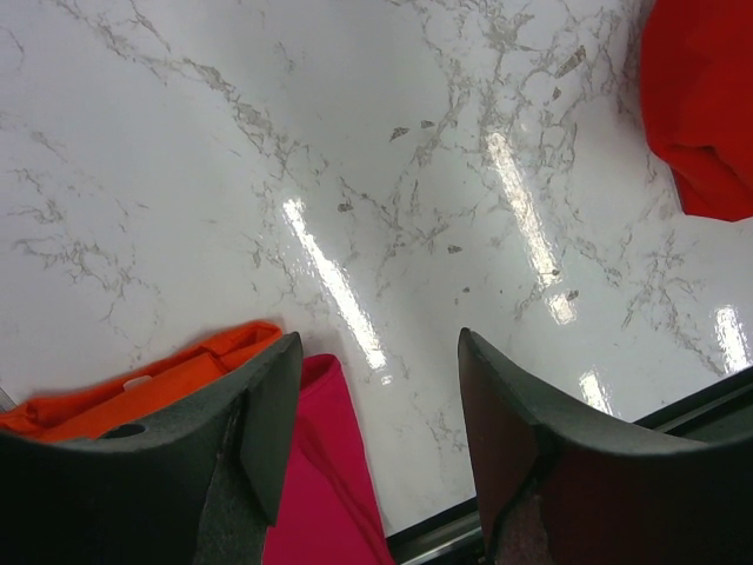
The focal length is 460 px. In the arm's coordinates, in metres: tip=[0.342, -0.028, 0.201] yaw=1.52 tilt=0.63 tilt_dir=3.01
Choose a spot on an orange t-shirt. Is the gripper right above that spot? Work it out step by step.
Orange t-shirt: pixel (141, 383)
Spot straight below the gripper: (366, 243)
Error right in the image: about -0.165 m
Error up in the image: about -0.097 m
Image right, in the arm's axes = (cos(yaw), sin(yaw)) = (cos(1.52), sin(1.52)) = (0.051, 0.999)
Image up, in the arm's axes = (-sin(yaw), cos(yaw)) = (-0.999, 0.051)
Move = error right * image right + error up * image up = -0.165 * (0.051, 0.999) + (-0.097) * (-0.999, 0.051) = (0.088, -0.170) m
Target = tip + move = (0.342, -0.028) + (0.088, -0.170) = (0.430, -0.198) m
Length of the move = sqrt(0.088^2 + (-0.170)^2) = 0.191 m
Lined up (within 0.02 m)? 0.191 >= 0.02, so no
